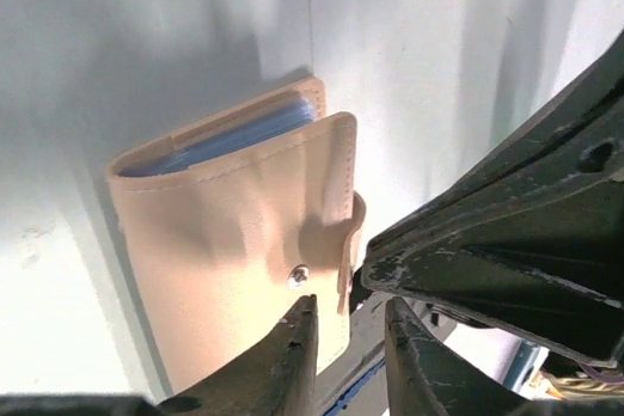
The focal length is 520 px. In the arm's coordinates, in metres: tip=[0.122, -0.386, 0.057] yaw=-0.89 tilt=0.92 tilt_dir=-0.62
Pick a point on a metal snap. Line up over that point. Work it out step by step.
Metal snap: at (301, 273)
Where the gripper would land: (286, 273)
Offset right in the image ≈ 0.006 m
Offset up in the image ≈ -0.004 m
Image right, in the arm's axes = (cos(yaw), sin(yaw)) = (cos(-0.89), sin(-0.89)) = (0.629, -0.777)
Image up, in the arm's axes = (-sin(yaw), cos(yaw)) = (0.777, 0.629)
Move = offset right × image right + offset up × image up = 0.006 × (0.629, -0.777) + (-0.004) × (0.777, 0.629) = (0.001, -0.007) m
Goal = tip + move = (0.122, -0.386) + (0.001, -0.007) = (0.123, -0.393) m
Length of the move = √(0.001² + (-0.007)²) = 0.007 m
Already lined up (within 0.02 m)? 0.007 < 0.02, so yes
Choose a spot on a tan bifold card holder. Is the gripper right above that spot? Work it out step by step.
Tan bifold card holder: at (242, 224)
Where the gripper would land: (286, 273)
Offset right in the image ≈ -0.013 m
Offset up in the image ≈ 0.026 m
Image right, in the arm's axes = (cos(yaw), sin(yaw)) = (cos(-0.89), sin(-0.89)) = (0.629, -0.777)
Image up, in the arm's axes = (-sin(yaw), cos(yaw)) = (0.777, 0.629)
Move = offset right × image right + offset up × image up = -0.013 × (0.629, -0.777) + 0.026 × (0.777, 0.629) = (0.012, 0.026) m
Goal = tip + move = (0.122, -0.386) + (0.012, 0.026) = (0.134, -0.360) m
Length of the move = √(0.012² + 0.026²) = 0.029 m
Lined up (within 0.02 m)? 0.029 ≥ 0.02, so no
